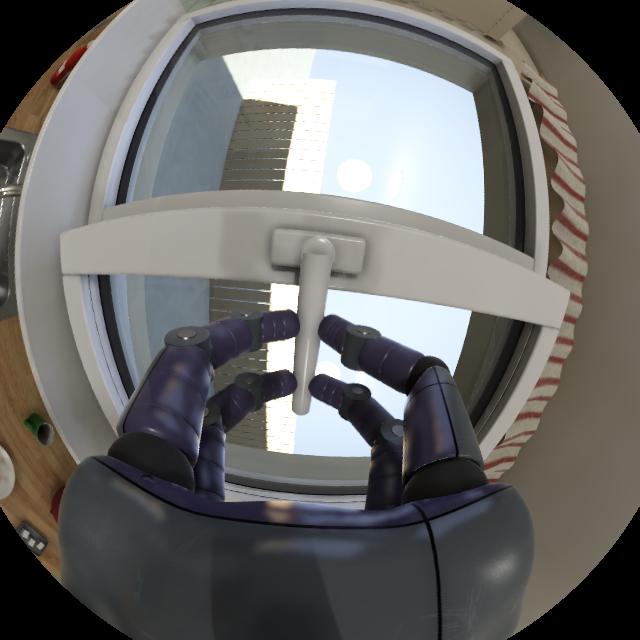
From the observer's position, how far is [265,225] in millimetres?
158

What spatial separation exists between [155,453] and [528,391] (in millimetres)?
428

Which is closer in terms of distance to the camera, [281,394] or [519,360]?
[281,394]

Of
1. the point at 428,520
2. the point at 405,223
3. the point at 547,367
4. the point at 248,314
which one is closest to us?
the point at 428,520

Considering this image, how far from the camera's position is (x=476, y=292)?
0.18 meters

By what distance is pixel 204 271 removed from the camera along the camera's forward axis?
0.17 m

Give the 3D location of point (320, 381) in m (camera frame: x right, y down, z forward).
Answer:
(0.000, 0.041, 0.146)

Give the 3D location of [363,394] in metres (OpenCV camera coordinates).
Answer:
(0.028, 0.047, 0.134)

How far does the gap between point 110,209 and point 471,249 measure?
0.48m

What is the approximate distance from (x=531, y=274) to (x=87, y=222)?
0.66 metres

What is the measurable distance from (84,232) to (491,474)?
995 mm

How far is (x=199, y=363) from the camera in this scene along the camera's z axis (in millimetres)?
70

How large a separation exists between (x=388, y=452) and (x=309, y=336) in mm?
80

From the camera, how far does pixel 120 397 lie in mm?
255

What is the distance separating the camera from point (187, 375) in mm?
60

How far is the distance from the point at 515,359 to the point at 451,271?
8.55 inches

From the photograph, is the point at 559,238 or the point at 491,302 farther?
the point at 559,238

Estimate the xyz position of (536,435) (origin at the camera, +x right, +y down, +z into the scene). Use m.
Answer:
(0.621, 0.332, 0.359)

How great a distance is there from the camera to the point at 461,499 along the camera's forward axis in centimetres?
2.5

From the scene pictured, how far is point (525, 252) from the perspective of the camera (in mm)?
262

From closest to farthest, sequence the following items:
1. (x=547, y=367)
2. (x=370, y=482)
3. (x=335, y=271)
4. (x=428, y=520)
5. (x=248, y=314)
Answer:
1. (x=428, y=520)
2. (x=370, y=482)
3. (x=248, y=314)
4. (x=335, y=271)
5. (x=547, y=367)

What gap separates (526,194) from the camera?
234 millimetres
